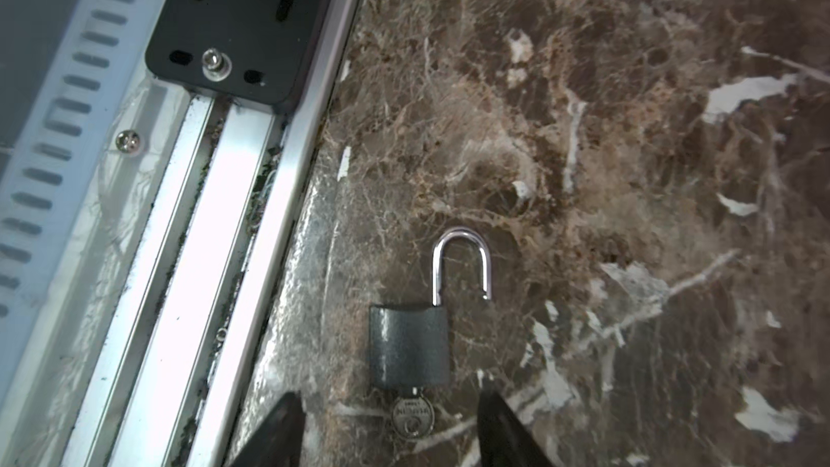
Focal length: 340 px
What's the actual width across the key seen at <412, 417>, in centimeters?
1.7 cm

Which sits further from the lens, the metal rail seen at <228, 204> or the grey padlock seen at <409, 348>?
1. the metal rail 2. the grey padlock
1

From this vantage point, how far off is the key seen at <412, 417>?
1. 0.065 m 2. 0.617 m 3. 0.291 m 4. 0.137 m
4

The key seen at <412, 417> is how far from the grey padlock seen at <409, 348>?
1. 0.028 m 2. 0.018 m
1

